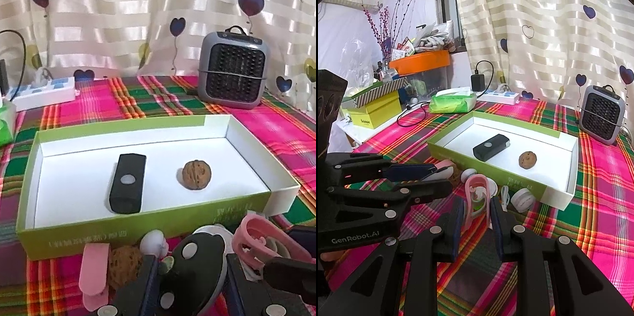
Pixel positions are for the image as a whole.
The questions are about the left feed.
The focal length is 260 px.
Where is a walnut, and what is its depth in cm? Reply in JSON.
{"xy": [196, 173], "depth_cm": 24.5}
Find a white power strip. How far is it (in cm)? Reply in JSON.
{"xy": [42, 94], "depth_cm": 37.1}
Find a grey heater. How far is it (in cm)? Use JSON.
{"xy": [234, 71], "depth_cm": 39.8}
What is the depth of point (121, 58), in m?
0.49
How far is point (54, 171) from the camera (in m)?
0.25
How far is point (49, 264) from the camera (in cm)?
17.4
